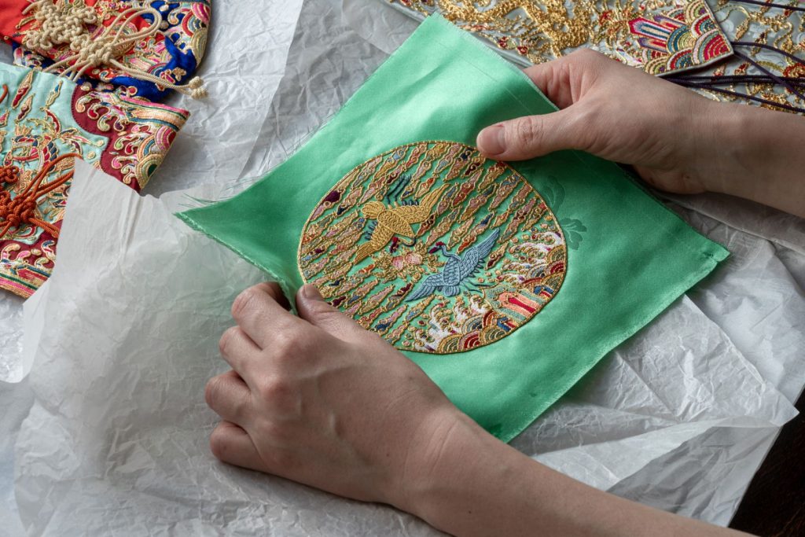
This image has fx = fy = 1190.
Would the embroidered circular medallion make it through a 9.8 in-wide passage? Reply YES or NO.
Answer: YES
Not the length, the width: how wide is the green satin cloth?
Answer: ~8.3 in
